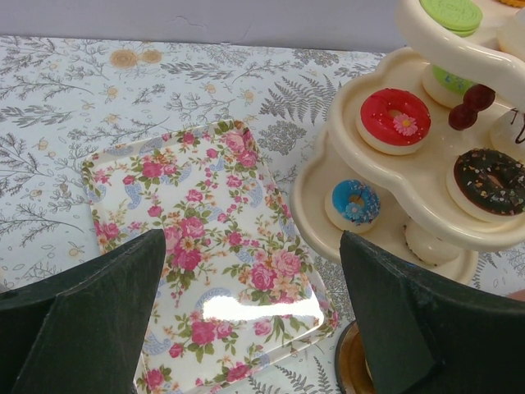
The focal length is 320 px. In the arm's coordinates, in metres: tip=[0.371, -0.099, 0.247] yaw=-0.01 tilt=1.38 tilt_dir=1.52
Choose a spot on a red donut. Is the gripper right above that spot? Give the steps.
Red donut: at (402, 129)
Spot straight below the gripper: (220, 315)
Offset right in the image: about 0.139 m
Offset up in the image: about 0.131 m
Image right, in the arm's axes = (cos(yaw), sin(yaw)) = (cos(-0.01), sin(-0.01)) = (1.000, -0.010)
Image up, in the arm's axes = (-sin(yaw), cos(yaw)) = (0.010, 1.000)
Move = offset right * image right + offset up * image up = 0.139 * (1.000, -0.010) + 0.131 * (0.010, 1.000) = (0.140, 0.130) m
Target = tip + move = (0.371, -0.099) + (0.140, 0.130) = (0.511, 0.031) m
Distance to move = sqrt(0.140^2 + 0.130^2) = 0.191 m
Lined up (within 0.02 m)? 0.191 >= 0.02, so no
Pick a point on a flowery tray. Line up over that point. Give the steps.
Flowery tray: at (241, 303)
Spot straight below the gripper: (220, 315)
Offset right in the image: about 0.022 m
Offset up in the image: about 0.012 m
Image right, in the arm's axes = (cos(yaw), sin(yaw)) = (cos(-0.01), sin(-0.01)) = (1.000, -0.010)
Image up, in the arm's axes = (-sin(yaw), cos(yaw)) = (0.010, 1.000)
Move = offset right * image right + offset up * image up = 0.022 * (1.000, -0.010) + 0.012 * (0.010, 1.000) = (0.022, 0.012) m
Target = tip + move = (0.371, -0.099) + (0.022, 0.012) = (0.393, -0.087) m
Distance to move = sqrt(0.022^2 + 0.012^2) = 0.025 m
Lined up already (within 0.02 m)? 0.025 >= 0.02, so no
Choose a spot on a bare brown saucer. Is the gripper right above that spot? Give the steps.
Bare brown saucer: at (354, 381)
Spot straight below the gripper: (220, 315)
Offset right in the image: about 0.139 m
Offset up in the image: about -0.063 m
Image right, in the arm's axes = (cos(yaw), sin(yaw)) = (cos(-0.01), sin(-0.01)) = (1.000, -0.010)
Image up, in the arm's axes = (-sin(yaw), cos(yaw)) = (0.010, 1.000)
Move = offset right * image right + offset up * image up = 0.139 * (1.000, -0.010) + (-0.063) * (0.010, 1.000) = (0.138, -0.064) m
Target = tip + move = (0.371, -0.099) + (0.138, -0.064) = (0.509, -0.163) m
Distance to move = sqrt(0.138^2 + (-0.064)^2) = 0.152 m
Lined up (within 0.02 m)? 0.152 >= 0.02, so no
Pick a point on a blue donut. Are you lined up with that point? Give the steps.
Blue donut: at (359, 215)
Spot straight below the gripper: (220, 315)
Offset right in the image: about 0.154 m
Offset up in the image: about 0.110 m
Image right, in the arm's axes = (cos(yaw), sin(yaw)) = (cos(-0.01), sin(-0.01)) = (1.000, -0.010)
Image up, in the arm's axes = (-sin(yaw), cos(yaw)) = (0.010, 1.000)
Move = offset right * image right + offset up * image up = 0.154 * (1.000, -0.010) + 0.110 * (0.010, 1.000) = (0.155, 0.108) m
Target = tip + move = (0.371, -0.099) + (0.155, 0.108) = (0.526, 0.009) m
Distance to move = sqrt(0.155^2 + 0.108^2) = 0.189 m
Lined up (within 0.02 m)? 0.189 >= 0.02, so no
